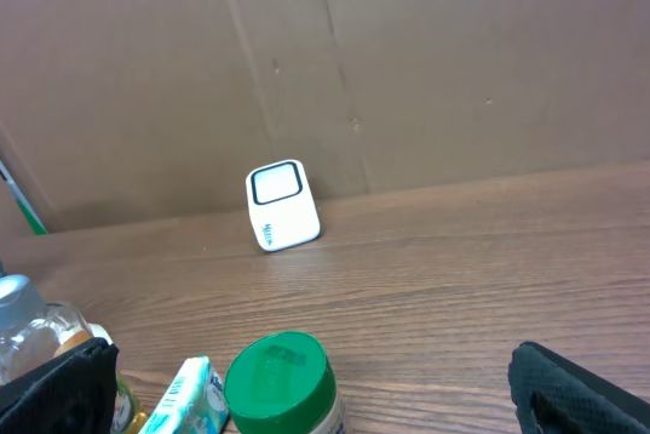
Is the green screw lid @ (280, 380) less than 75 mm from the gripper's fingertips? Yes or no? no
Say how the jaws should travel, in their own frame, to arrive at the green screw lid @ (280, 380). 26 mm to the left, then 112 mm down, then 98 mm forward
